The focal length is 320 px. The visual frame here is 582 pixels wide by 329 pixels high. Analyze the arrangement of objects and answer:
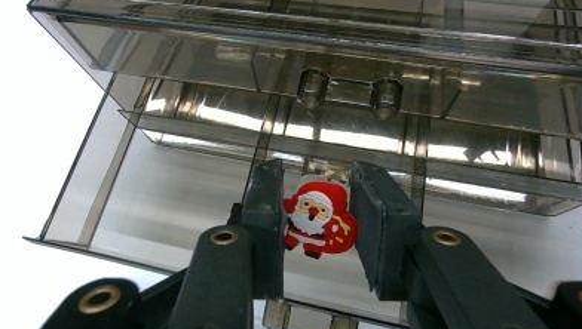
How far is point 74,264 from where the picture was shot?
179mm

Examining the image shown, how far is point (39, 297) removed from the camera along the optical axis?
0.173 metres

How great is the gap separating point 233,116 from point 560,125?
0.164 metres

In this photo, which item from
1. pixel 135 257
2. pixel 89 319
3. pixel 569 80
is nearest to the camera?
pixel 89 319

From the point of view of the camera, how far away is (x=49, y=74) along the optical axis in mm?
241

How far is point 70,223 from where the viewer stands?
0.134 meters

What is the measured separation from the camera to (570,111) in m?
0.102

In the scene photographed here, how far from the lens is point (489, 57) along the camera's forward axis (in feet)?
0.303

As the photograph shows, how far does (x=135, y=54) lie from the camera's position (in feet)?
0.413

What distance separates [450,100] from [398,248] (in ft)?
0.199

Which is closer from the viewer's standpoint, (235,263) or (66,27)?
(235,263)

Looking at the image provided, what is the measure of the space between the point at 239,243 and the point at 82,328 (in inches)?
1.17

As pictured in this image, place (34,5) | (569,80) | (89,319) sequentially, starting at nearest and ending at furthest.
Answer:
(89,319)
(569,80)
(34,5)

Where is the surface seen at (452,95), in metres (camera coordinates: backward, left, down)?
(-0.107, -0.054, -0.023)

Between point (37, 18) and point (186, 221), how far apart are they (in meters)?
0.115

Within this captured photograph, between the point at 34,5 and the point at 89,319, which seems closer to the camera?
the point at 89,319

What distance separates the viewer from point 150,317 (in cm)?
6.2

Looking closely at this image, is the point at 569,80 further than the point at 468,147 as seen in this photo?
No

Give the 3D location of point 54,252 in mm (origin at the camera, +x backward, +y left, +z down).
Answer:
(-183, 136, 51)

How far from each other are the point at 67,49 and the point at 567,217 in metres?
0.256

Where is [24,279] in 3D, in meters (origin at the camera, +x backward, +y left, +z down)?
(-0.178, 0.148, 0.064)

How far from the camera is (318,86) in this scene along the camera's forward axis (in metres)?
0.110
